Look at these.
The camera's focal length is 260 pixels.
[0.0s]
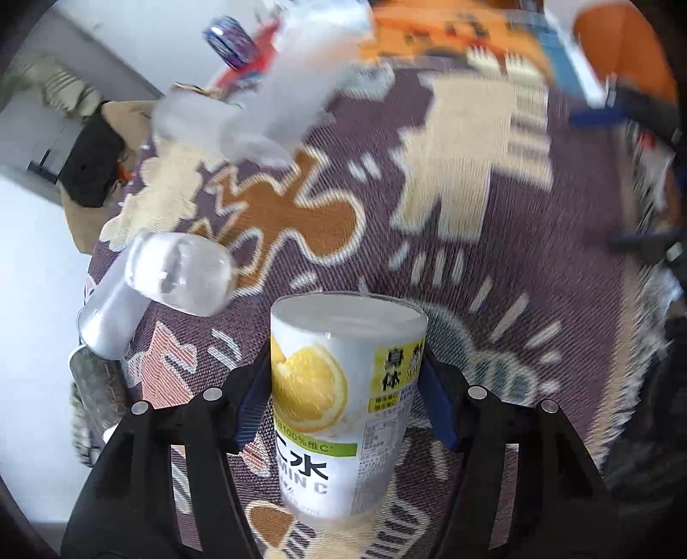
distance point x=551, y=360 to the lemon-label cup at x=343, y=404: 6 inches
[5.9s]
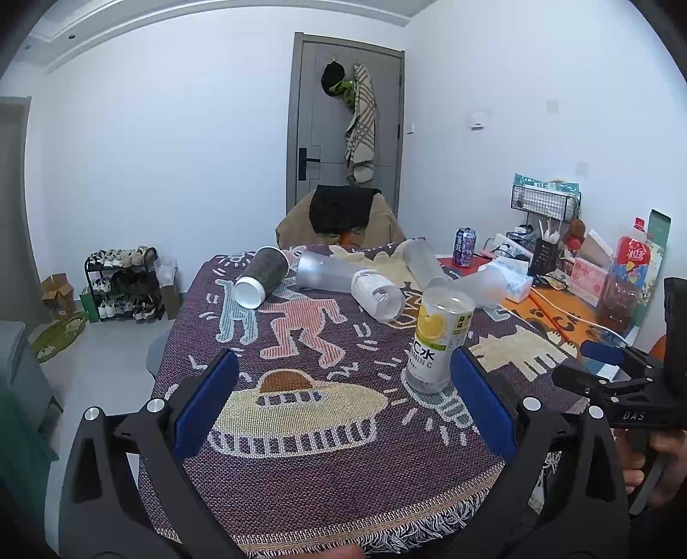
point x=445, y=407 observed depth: 11 inches
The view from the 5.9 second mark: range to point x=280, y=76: 57 inches
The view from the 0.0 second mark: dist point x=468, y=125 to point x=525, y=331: 7 inches
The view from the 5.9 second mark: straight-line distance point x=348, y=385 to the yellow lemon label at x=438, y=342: 5 inches
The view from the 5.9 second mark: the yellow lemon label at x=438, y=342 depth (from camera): 11 inches
